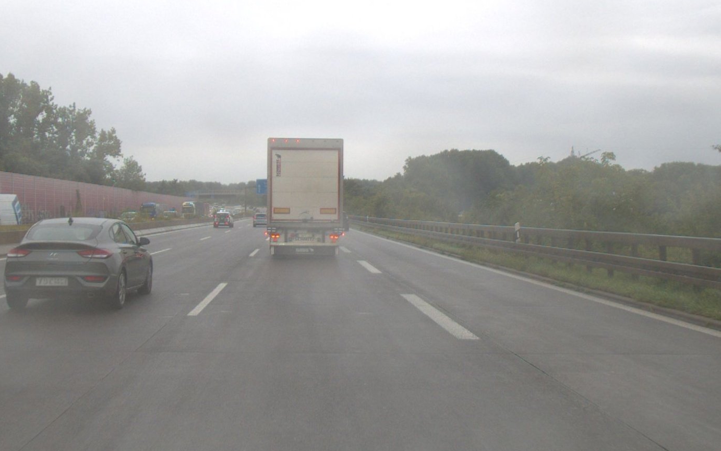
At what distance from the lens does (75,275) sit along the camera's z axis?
36.6 ft

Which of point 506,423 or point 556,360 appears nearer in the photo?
point 506,423

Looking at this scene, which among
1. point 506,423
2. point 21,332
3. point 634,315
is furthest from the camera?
point 634,315

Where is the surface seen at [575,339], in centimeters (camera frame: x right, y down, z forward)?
(272, 137, 1090)

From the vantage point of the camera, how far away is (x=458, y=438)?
19.6 feet

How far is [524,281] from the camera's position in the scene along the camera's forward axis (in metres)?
19.9

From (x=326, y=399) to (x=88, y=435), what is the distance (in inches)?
82.3

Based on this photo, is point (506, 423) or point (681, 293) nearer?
point (506, 423)

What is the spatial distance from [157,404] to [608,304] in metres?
10.0

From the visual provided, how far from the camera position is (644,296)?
49.7 feet

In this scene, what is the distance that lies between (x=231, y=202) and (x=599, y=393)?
20.9 metres

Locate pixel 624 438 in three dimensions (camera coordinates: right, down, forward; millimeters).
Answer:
(1849, 1423, 6042)

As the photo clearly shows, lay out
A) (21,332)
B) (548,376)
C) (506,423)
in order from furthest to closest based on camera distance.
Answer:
(21,332) → (548,376) → (506,423)

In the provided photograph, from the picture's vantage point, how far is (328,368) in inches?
336

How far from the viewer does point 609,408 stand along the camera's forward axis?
6956 millimetres

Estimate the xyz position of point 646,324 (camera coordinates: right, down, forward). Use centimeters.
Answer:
(417, 138, 1256)

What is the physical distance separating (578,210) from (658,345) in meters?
25.6

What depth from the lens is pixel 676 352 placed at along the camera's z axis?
986 centimetres

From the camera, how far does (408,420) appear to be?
6429 mm

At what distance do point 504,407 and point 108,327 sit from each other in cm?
635

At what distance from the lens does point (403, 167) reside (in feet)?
90.7

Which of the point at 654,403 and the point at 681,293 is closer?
the point at 654,403

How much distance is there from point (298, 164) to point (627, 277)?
41.8 feet
